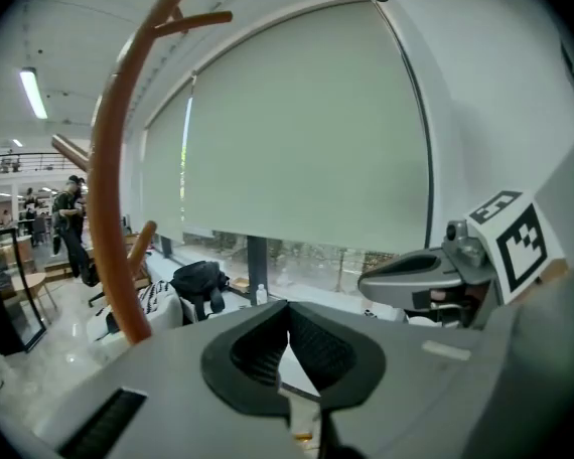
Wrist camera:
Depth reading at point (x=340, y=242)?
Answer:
The image puts point (x=340, y=242) at a depth of 654 mm.
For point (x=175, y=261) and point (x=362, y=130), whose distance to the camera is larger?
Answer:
Out of point (x=175, y=261) and point (x=362, y=130), the one further from the camera is point (x=175, y=261).
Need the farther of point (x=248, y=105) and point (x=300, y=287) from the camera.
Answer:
Out of point (x=248, y=105) and point (x=300, y=287), the one further from the camera is point (x=300, y=287).
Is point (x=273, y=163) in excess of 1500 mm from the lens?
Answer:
no
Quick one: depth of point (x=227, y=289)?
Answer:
Point (x=227, y=289) lies at roughly 1187 mm from the camera.
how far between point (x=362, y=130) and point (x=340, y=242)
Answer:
The vector from point (x=362, y=130) to point (x=340, y=242) has a length of 502 mm.
